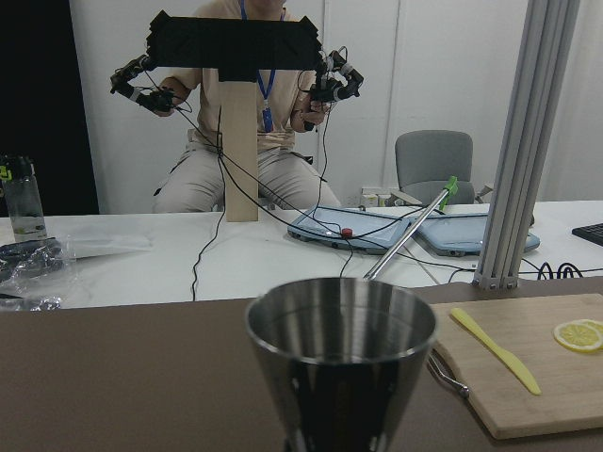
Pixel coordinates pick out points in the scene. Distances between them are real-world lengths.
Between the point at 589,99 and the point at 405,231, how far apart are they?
6.065 feet

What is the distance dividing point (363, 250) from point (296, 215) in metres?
0.305

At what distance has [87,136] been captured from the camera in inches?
88.00

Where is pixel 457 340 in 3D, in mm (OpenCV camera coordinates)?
(208, 150, 586)

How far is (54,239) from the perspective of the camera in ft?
3.091

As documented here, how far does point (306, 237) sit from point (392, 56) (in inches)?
69.29

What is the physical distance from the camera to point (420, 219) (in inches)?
46.44

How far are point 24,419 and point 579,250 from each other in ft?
4.183

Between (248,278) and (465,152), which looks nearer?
(248,278)

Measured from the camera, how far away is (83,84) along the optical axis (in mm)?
2237

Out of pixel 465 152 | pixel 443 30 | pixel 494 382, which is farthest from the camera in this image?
pixel 443 30

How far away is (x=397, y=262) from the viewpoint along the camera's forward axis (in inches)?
42.12

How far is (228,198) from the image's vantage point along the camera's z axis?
1.252 m

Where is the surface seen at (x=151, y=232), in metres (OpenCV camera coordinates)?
(-0.411, 0.010, 1.194)

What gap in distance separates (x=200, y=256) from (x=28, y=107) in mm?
1647

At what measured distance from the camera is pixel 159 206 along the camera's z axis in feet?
4.520

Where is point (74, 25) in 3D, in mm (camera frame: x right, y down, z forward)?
(-1111, -993, 2135)

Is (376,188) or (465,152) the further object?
(376,188)

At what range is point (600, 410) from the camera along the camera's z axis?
477 mm

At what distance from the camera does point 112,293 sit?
89.3 centimetres

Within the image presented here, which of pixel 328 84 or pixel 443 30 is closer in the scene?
pixel 328 84

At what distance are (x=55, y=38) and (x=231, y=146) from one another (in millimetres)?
1444

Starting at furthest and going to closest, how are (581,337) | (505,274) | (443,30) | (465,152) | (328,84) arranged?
(443,30), (465,152), (328,84), (505,274), (581,337)
